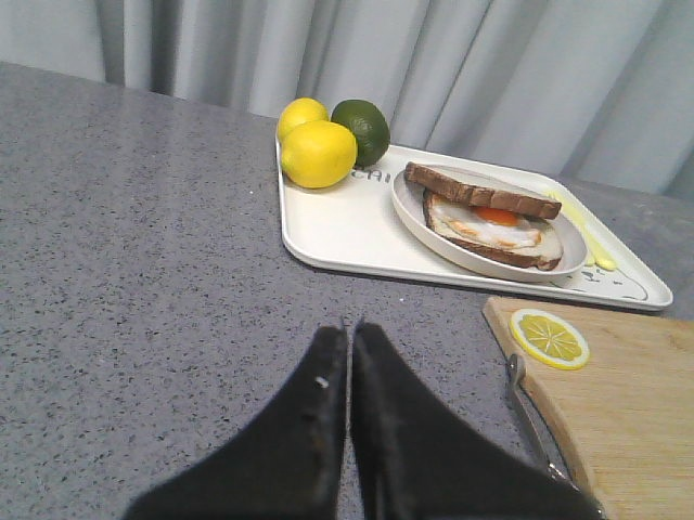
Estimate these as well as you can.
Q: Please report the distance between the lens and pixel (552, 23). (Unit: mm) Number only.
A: 687
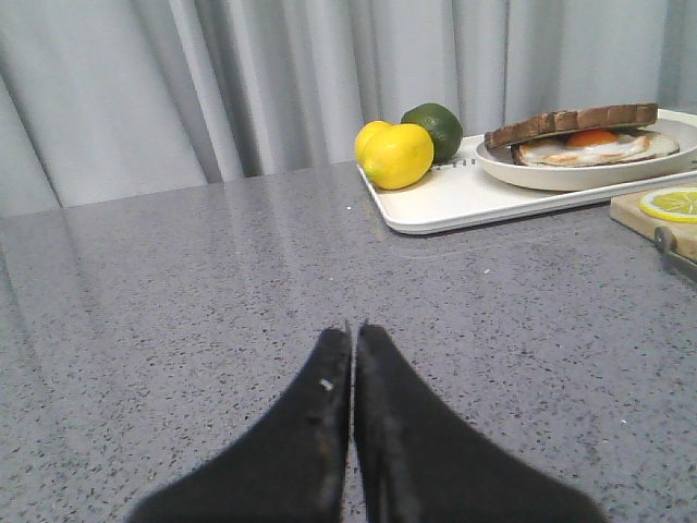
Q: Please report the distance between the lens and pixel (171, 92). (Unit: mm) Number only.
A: 680
